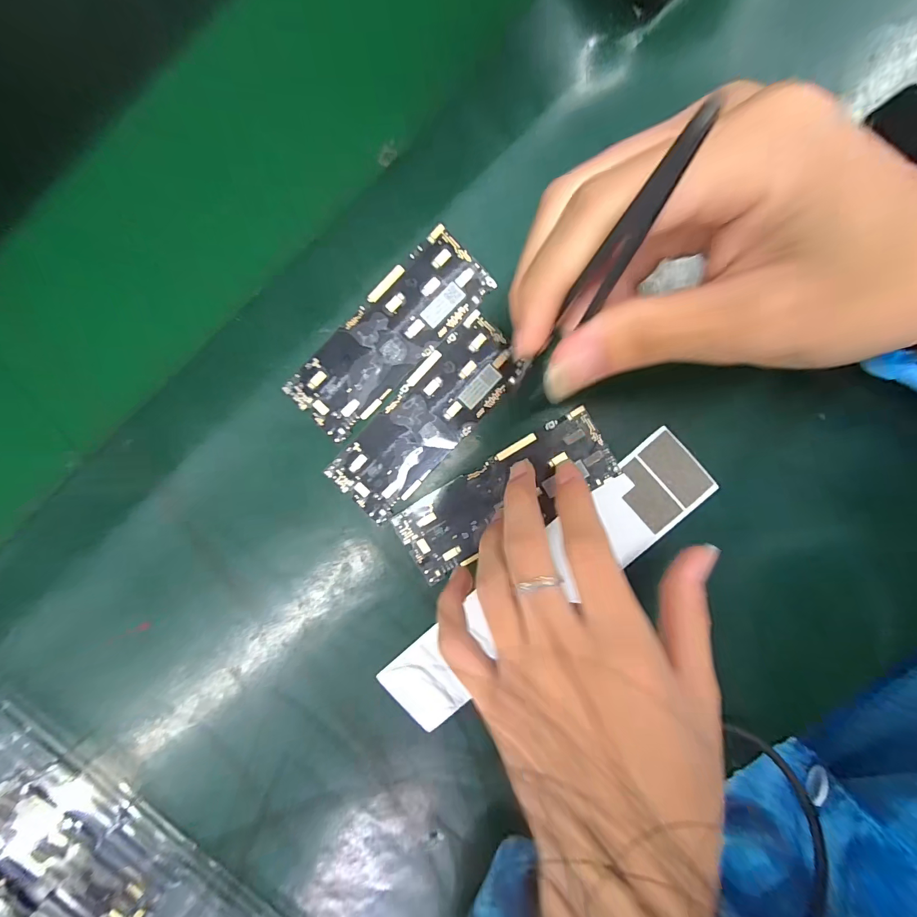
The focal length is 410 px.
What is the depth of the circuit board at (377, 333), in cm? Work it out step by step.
Edges: (308, 413), (471, 256)
Actual span ≈ 12.4 cm
Span in pixels = √((471 − 308)² + (413 − 256)²) = 226 px
Depth = focal length × actual span / span in pixels = 410 × 12.4 / 226 = 22.5 cm
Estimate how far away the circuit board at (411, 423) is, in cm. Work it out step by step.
Edges: (503, 337), (352, 501)
Actual span ≈ 12.5 cm
Span in pixels = √((503 − 352)² + (501 − 337)²) = 223 px
Depth = focal length × actual span / span in pixels = 410 × 12.5 / 223 = 23.0 cm
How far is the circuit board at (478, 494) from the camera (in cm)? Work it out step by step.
Edges: (409, 554), (601, 436)
Actual span ≈ 12.6 cm
Span in pixels = √((601 − 409)² + (554 − 436)²) = 225 px
Depth = focal length × actual span / span in pixels = 410 × 12.6 / 225 = 23.0 cm
